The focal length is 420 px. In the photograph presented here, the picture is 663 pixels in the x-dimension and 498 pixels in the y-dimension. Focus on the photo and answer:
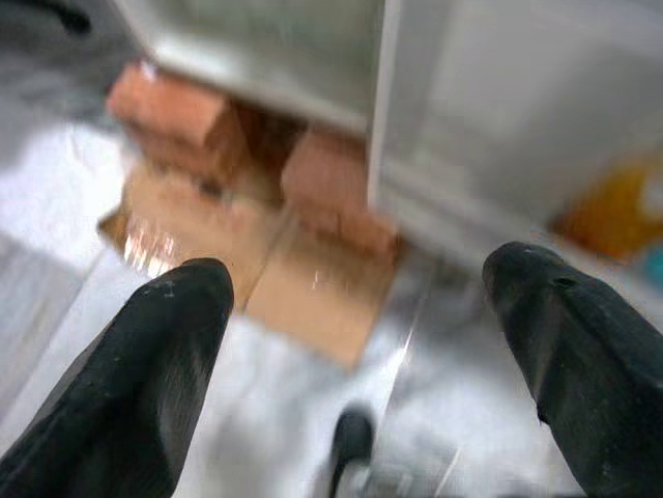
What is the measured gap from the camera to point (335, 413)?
71.9 cm

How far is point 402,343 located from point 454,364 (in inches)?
3.75

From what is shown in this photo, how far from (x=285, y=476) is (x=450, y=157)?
56.3 cm

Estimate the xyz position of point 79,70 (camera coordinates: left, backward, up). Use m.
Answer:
(0.595, -0.981, 0.417)

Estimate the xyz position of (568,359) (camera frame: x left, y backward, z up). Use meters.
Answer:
(-0.039, -0.071, -0.019)

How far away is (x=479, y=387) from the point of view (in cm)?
72.2

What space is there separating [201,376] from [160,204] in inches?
33.08

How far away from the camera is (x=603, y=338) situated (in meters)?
0.063

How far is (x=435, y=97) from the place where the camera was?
41.8 centimetres

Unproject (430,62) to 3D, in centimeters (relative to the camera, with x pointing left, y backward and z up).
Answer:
(-8.5, -37.6, 16.6)

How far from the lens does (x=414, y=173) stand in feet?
1.506

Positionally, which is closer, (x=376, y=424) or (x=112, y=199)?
(x=376, y=424)

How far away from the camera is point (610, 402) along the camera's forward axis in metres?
0.062

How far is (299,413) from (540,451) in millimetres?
400

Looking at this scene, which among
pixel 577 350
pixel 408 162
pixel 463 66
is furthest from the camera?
pixel 408 162

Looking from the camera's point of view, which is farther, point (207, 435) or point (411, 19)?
point (207, 435)

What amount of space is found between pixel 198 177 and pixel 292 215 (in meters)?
0.210

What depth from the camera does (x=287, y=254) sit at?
81.7cm

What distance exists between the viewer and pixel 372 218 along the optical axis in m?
0.658

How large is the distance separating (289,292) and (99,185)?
47.1 cm

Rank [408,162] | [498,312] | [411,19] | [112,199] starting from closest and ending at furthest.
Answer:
[498,312] → [411,19] → [408,162] → [112,199]

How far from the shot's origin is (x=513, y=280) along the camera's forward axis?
0.092 meters

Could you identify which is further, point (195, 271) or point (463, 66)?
point (463, 66)
